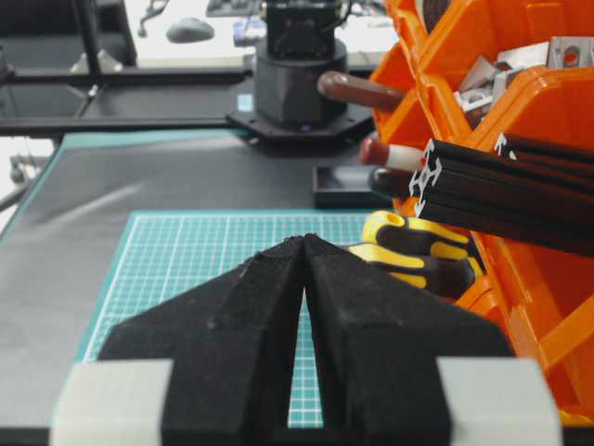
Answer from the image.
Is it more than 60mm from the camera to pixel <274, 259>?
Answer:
Yep.
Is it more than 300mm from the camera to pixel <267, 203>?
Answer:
Yep.
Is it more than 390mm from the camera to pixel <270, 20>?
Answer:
Yep.
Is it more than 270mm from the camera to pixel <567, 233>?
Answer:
Nope.
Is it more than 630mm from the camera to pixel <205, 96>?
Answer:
Yep.
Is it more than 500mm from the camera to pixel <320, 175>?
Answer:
Yep.
